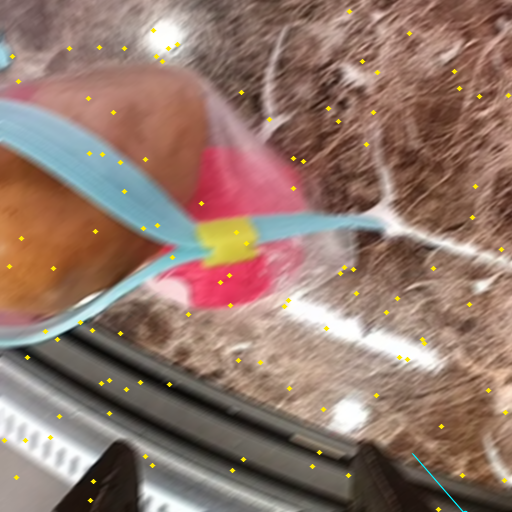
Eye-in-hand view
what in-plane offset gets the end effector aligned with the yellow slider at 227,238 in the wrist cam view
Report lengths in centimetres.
left: 0.5, then up: 3.5
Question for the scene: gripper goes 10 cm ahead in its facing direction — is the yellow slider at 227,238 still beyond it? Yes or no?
no
